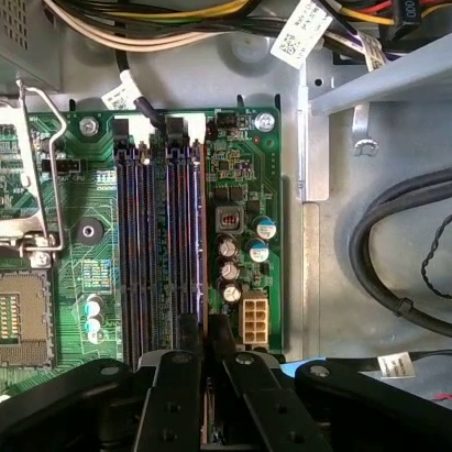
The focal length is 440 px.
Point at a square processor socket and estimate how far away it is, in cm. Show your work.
Pixel: (2, 308)
Edges: (2, 273), (5, 366)
Size in pixels = sqrt((5 - 2)^2 + (366 - 273)^2) = 93 px
Real size: about 4.1 cm
Depth = focal length * real size / size in pixels = 440 * 4.1 / 93 = 19.4 cm
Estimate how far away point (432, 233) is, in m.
0.196
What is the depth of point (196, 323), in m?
0.150
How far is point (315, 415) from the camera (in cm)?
10.2
